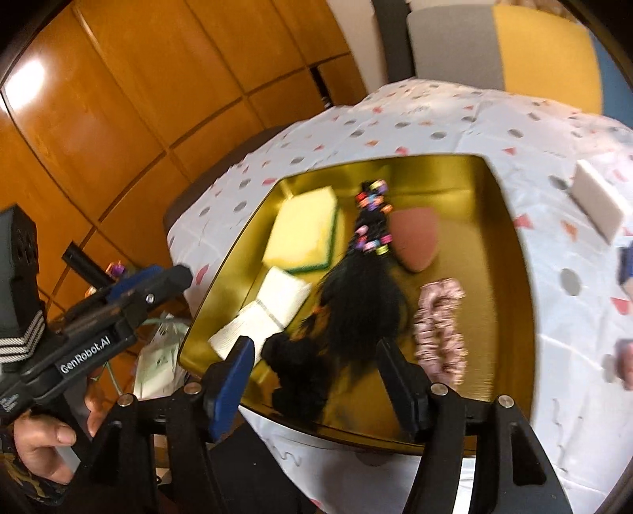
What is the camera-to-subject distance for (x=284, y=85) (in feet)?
2.847

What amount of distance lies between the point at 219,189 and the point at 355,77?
1182 millimetres

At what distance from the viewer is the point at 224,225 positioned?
43.0 cm

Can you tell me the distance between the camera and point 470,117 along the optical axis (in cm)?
34.5

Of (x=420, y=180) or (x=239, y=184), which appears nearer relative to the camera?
(x=420, y=180)

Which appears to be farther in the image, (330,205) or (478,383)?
(330,205)

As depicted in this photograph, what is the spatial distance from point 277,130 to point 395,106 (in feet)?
1.406

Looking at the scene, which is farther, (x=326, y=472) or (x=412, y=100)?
(x=412, y=100)

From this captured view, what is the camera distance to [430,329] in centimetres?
16.5

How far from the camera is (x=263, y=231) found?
0.308 m

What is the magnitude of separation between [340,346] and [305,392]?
47 millimetres

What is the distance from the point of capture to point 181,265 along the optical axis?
5.92 inches

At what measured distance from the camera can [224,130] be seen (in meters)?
0.805

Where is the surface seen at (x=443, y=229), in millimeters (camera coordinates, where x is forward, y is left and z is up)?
(229, -136, 49)

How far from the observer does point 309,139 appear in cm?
53.2

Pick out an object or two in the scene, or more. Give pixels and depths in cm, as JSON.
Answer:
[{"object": "black fluffy scrunchie", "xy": [299, 376], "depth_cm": 17.9}, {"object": "gold tray", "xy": [510, 253], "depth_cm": 15.3}]

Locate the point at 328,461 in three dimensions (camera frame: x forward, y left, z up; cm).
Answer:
(14.8, -1.1, -14.3)

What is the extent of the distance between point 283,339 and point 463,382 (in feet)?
0.474
